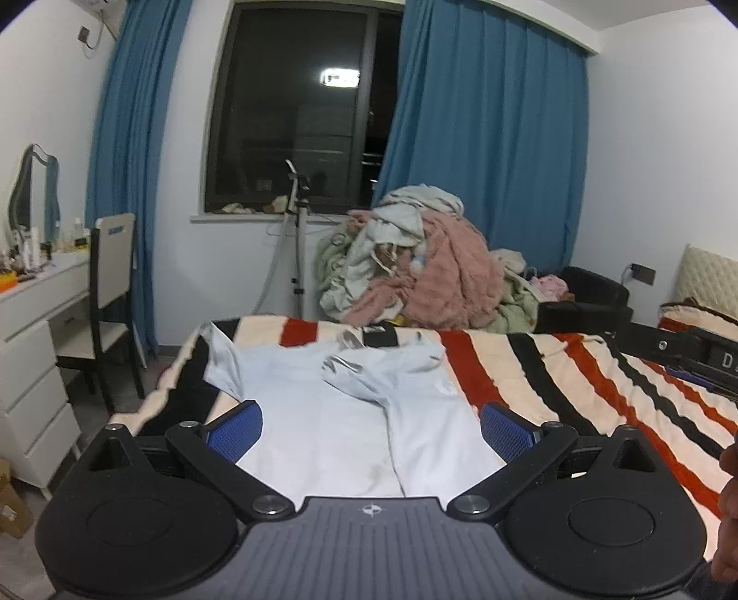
does the pale blue shirt @ (323, 416) sit closer to the lens than the striped bed @ (577, 383) does
A. Yes
B. No
Answer: A. Yes
How far from the camera would you say the surface at (290, 478) is?
A. 0.26 m
B. 0.43 m
Answer: B. 0.43 m
The surface at (307, 287) is how far from the camera?
A. 3.04 m
B. 1.80 m
C. 5.12 m
D. 8.62 m
Answer: B. 1.80 m
How much distance separates the camera from the surface at (557, 319)?
A. 0.41 m
B. 0.76 m
C. 1.43 m
Answer: C. 1.43 m
From the camera's point of view, which is nearer: the surface at (651, 306) or the surface at (496, 194)?
A. the surface at (496, 194)
B. the surface at (651, 306)
Answer: B. the surface at (651, 306)
Tell me if the surface at (356, 150) is nearer to the camera than 1.2 m.
A. No
B. Yes
Answer: A. No
I need the actual distance from the pale blue shirt @ (323, 416) to the striped bed @ (577, 383), not the on-screen one.
A. 3.08 m
B. 0.64 m
C. 1.41 m
D. 0.29 m
Answer: B. 0.64 m
